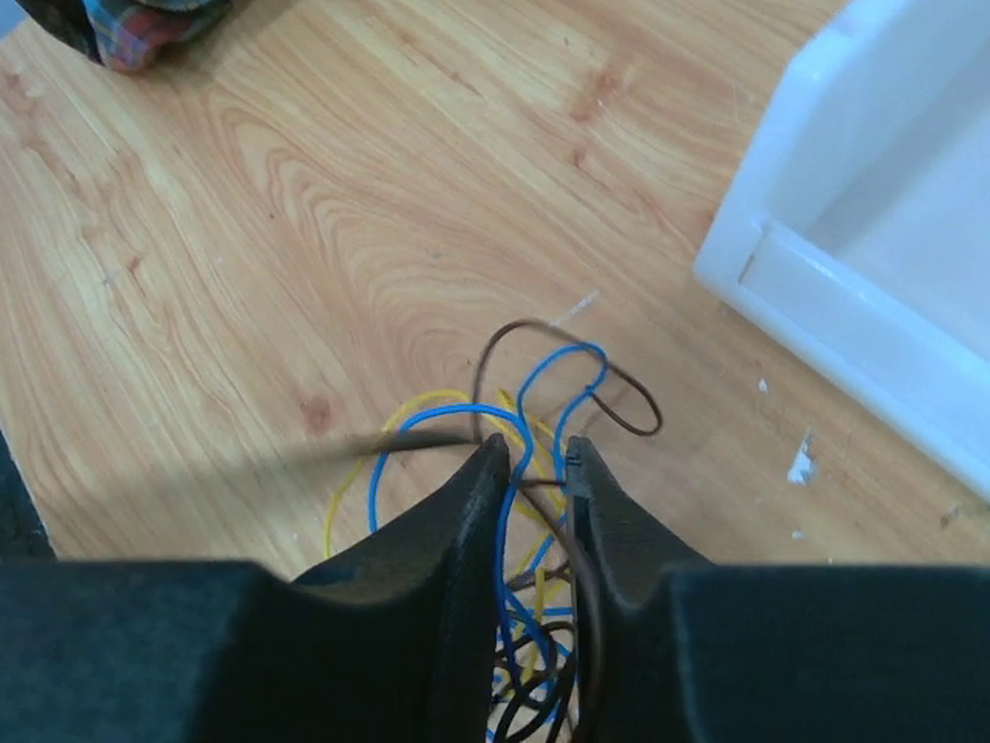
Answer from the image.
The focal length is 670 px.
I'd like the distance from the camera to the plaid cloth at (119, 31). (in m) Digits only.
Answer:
0.30
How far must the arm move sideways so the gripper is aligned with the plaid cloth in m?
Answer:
left by 0.20
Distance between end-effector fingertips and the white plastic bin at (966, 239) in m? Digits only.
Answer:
0.16
